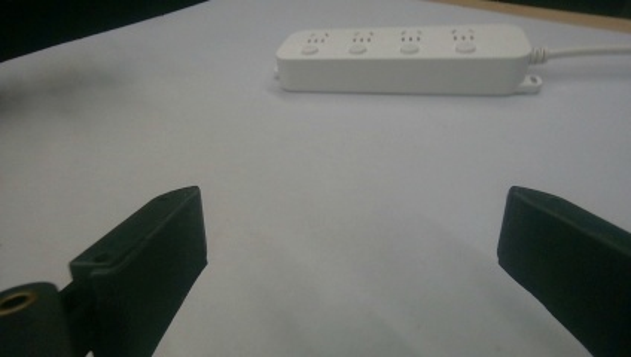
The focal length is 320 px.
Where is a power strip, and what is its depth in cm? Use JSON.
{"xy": [445, 60], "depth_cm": 24.2}
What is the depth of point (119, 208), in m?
0.21
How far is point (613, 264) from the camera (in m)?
0.06
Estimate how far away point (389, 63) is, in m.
0.25
